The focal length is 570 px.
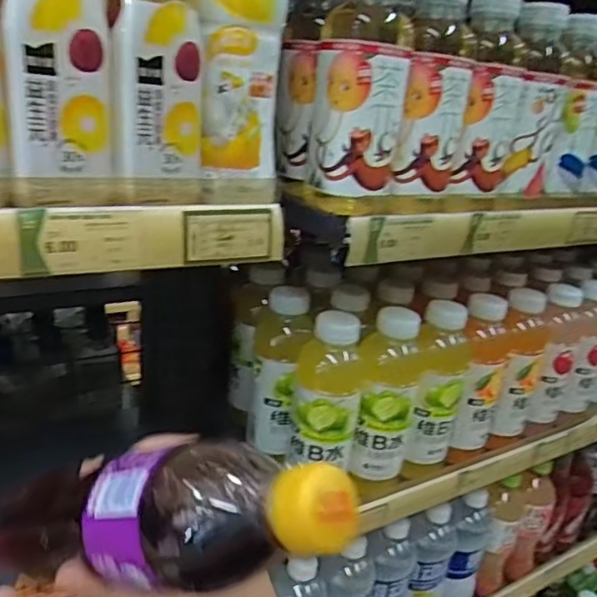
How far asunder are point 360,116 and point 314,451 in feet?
0.99

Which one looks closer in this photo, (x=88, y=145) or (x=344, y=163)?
(x=88, y=145)

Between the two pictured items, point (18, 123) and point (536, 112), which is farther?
point (536, 112)

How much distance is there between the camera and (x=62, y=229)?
33.3 centimetres

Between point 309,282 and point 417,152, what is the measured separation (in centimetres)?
23.3

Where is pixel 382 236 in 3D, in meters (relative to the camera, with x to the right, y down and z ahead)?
(0.068, -0.050, 0.462)

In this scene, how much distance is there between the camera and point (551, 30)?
19.86 inches

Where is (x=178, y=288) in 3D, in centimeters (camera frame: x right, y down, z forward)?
(-14.5, -1.3, 68.5)

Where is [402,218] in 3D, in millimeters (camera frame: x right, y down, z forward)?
(85, -66, 469)

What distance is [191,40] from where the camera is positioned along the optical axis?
342mm

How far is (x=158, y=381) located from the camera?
2.307ft

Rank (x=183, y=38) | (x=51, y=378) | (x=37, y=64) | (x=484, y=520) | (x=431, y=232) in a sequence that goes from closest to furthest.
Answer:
(x=37, y=64), (x=183, y=38), (x=431, y=232), (x=51, y=378), (x=484, y=520)

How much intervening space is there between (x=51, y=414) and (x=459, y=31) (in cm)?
58.1

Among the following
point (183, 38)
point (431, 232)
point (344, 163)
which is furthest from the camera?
point (431, 232)

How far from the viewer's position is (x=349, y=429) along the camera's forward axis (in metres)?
0.54

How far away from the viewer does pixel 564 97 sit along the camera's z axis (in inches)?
20.34

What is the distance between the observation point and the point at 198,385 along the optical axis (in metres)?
0.71

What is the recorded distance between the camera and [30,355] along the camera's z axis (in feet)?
2.14

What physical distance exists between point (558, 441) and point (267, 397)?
403 millimetres

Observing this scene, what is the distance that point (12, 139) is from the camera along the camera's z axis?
1.048 ft

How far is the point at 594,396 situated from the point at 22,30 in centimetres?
76.7

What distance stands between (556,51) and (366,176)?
23.0 centimetres

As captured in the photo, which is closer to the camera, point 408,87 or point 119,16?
point 119,16
